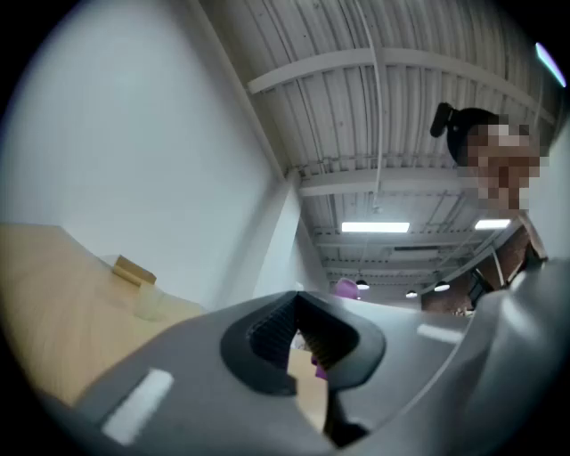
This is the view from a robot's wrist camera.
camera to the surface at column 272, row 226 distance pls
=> Roughly 137.1 cm from the viewpoint.
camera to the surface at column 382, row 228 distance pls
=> Roughly 202.6 cm from the viewpoint.
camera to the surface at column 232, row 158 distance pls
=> Roughly 107.5 cm from the viewpoint.
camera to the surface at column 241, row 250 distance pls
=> Roughly 122.2 cm from the viewpoint.
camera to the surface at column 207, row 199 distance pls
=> Roughly 89.2 cm from the viewpoint.
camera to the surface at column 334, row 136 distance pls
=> Roughly 148.7 cm from the viewpoint.
